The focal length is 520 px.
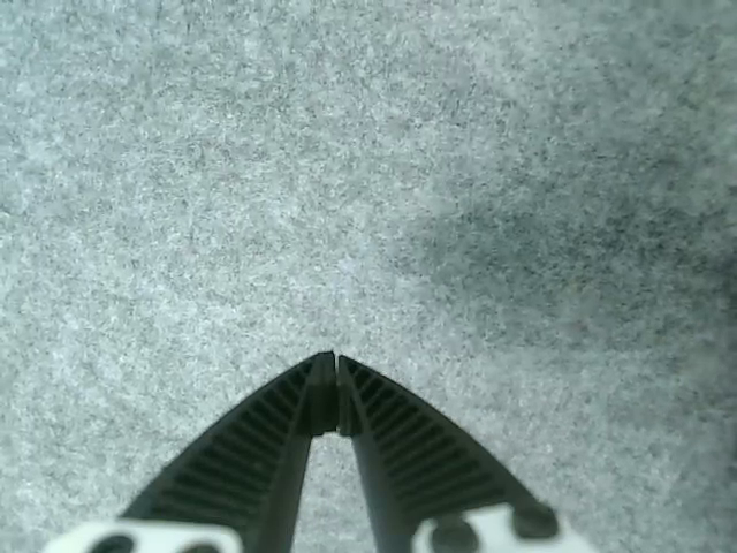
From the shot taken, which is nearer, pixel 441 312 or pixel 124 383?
pixel 441 312

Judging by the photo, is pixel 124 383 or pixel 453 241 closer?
pixel 453 241

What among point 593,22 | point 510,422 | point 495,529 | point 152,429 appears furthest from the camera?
point 152,429

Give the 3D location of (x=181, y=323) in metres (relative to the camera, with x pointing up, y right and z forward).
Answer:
(-0.017, -0.070, 0.197)

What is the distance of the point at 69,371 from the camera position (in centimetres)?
20.6

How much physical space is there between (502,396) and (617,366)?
40 millimetres

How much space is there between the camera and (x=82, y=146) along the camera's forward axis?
0.192m

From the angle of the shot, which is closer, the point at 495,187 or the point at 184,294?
the point at 495,187

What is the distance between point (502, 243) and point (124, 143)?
0.457ft

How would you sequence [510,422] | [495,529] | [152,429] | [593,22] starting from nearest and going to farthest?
1. [495,529]
2. [593,22]
3. [510,422]
4. [152,429]

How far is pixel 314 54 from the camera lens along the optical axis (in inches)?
6.90

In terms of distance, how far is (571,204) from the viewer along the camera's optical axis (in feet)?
0.562

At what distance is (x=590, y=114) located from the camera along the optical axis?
0.166m

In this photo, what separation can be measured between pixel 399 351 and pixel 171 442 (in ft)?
0.322

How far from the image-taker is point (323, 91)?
0.177 meters

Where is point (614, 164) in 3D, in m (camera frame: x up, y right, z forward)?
(0.036, 0.080, 0.168)

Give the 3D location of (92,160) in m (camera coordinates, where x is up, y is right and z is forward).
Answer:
(0.043, -0.100, 0.192)

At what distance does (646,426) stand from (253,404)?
14.2 centimetres

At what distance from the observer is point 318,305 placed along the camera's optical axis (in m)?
0.188

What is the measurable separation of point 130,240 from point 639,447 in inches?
7.74

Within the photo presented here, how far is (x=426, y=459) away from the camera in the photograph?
9.0 centimetres

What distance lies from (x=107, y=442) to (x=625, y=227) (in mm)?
209

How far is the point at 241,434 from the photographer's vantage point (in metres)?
0.096
